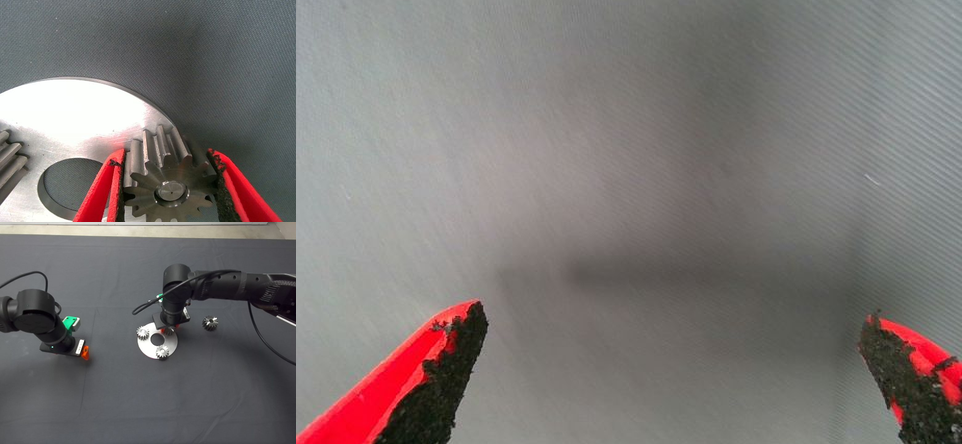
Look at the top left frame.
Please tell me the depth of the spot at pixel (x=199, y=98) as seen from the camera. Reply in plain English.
The spot at pixel (x=199, y=98) sits 9.2 centimetres from the camera.
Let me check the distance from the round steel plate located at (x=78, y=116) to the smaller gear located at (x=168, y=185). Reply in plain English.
Going straight from the round steel plate located at (x=78, y=116) to the smaller gear located at (x=168, y=185) covers 5.4 centimetres.
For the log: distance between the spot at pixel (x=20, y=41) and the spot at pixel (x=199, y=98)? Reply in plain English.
The segment joining the spot at pixel (x=20, y=41) and the spot at pixel (x=199, y=98) has a length of 8.5 centimetres.
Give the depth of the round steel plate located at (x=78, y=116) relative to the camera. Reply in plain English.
Seen from the camera, the round steel plate located at (x=78, y=116) lies at a depth of 8.9 centimetres.
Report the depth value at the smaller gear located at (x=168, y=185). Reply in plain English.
Relative to the camera, the smaller gear located at (x=168, y=185) sits at a depth of 7.7 centimetres.
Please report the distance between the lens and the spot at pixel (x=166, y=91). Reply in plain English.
The depth of the spot at pixel (x=166, y=91) is 9.0 centimetres.
